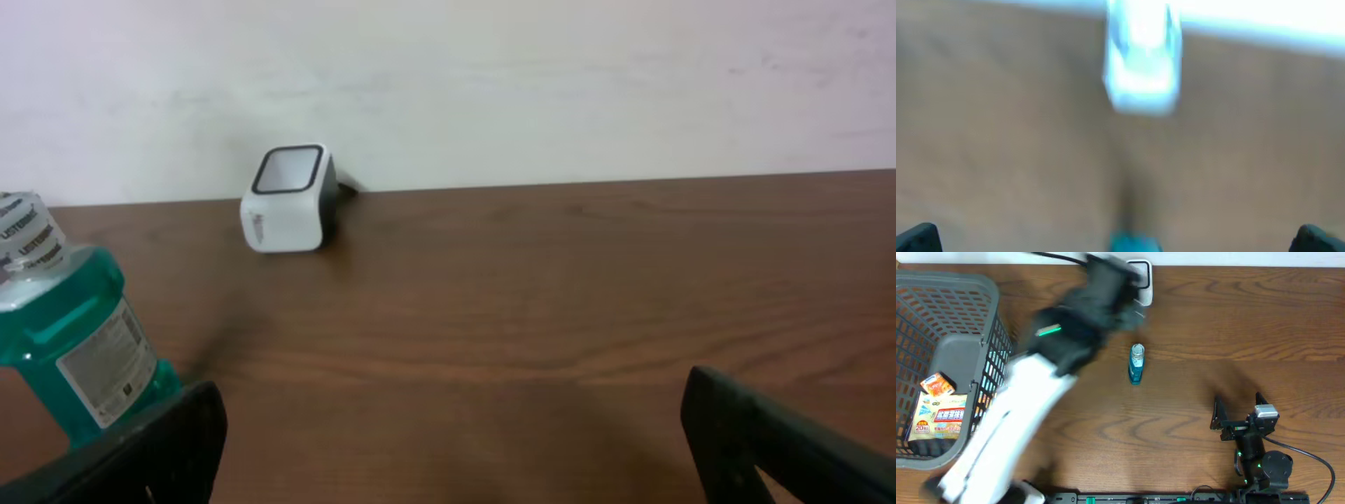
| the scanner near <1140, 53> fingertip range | 40.9 cm. |
